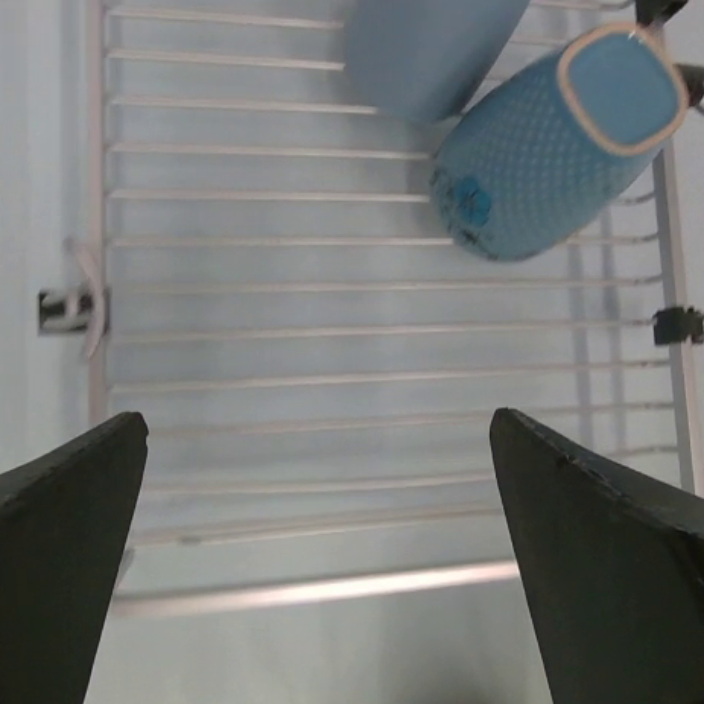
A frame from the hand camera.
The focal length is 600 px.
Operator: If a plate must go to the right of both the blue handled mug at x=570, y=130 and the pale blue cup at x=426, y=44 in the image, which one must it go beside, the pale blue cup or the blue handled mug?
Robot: The blue handled mug
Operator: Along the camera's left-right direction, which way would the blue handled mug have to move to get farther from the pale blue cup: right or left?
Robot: Right
